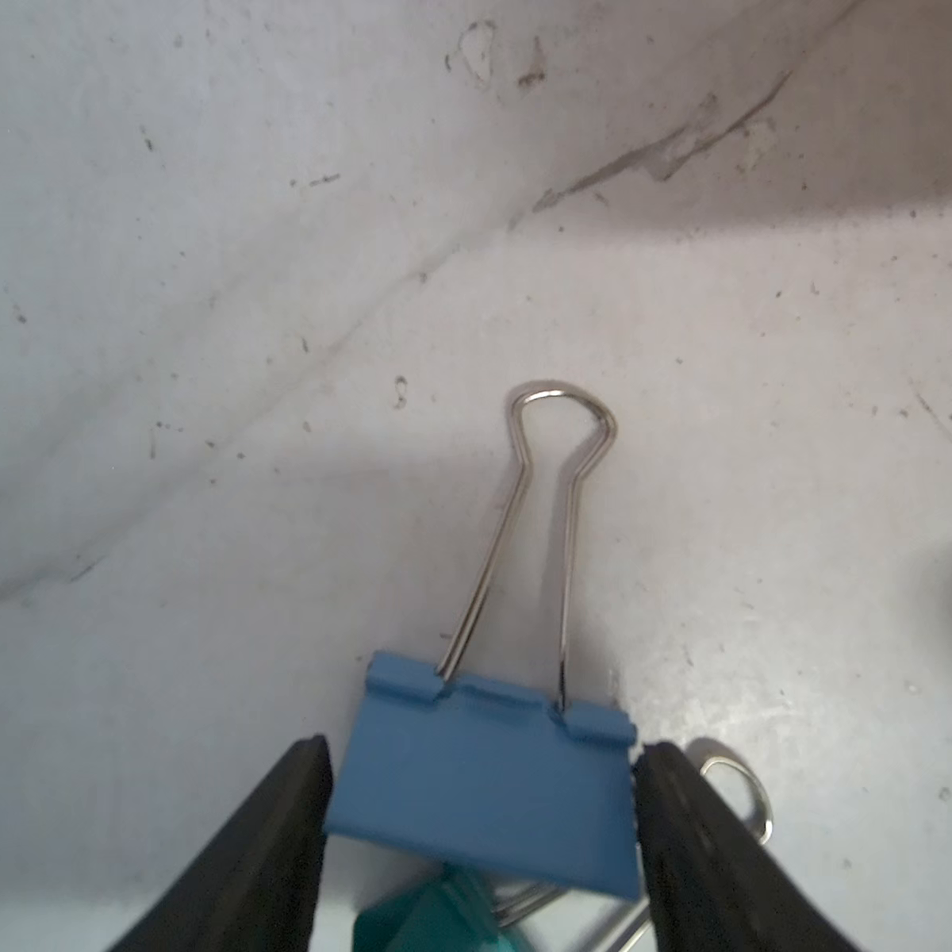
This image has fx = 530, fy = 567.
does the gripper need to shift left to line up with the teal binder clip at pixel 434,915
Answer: Yes
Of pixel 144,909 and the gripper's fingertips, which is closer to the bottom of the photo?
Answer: Pixel 144,909
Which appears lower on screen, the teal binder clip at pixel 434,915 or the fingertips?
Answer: The teal binder clip at pixel 434,915
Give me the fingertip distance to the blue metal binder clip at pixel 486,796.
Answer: 0.6cm
